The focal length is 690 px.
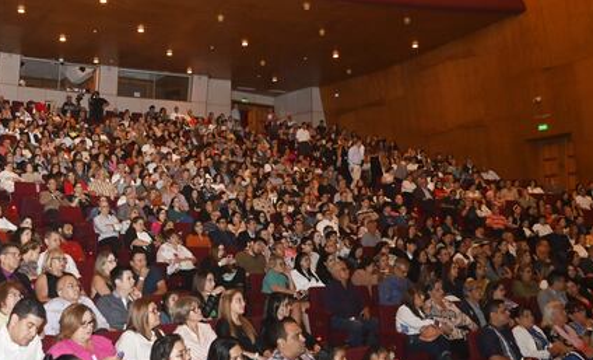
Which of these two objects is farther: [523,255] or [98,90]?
[98,90]

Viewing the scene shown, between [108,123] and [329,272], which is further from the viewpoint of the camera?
[108,123]

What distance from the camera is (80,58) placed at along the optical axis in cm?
1603

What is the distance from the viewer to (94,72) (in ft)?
54.7

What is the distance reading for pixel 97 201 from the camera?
26.8 feet

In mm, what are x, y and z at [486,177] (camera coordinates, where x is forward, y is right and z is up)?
(13623, 3579, 30)

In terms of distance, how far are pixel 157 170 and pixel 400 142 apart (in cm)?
804

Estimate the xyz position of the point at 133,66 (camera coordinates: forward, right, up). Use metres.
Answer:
(16.91, -4.01, 2.77)

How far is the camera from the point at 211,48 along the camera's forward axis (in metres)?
15.1

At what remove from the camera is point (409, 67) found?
1621cm

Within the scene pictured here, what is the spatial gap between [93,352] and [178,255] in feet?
12.0

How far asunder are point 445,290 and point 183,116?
31.5 ft

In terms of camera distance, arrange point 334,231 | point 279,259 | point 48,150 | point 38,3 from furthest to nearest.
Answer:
point 38,3
point 48,150
point 334,231
point 279,259

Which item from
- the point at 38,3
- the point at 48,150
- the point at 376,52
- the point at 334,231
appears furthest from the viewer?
the point at 376,52

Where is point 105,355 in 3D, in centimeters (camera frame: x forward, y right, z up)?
(328, -94, -86)

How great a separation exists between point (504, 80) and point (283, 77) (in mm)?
5941

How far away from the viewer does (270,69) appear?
1711cm

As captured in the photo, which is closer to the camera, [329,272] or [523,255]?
[329,272]

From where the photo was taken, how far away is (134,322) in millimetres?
3557

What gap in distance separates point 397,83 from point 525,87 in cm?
344

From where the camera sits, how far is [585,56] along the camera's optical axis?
42.1 ft

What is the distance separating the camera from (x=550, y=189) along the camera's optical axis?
13.2 m

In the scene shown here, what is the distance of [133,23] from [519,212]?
7714mm
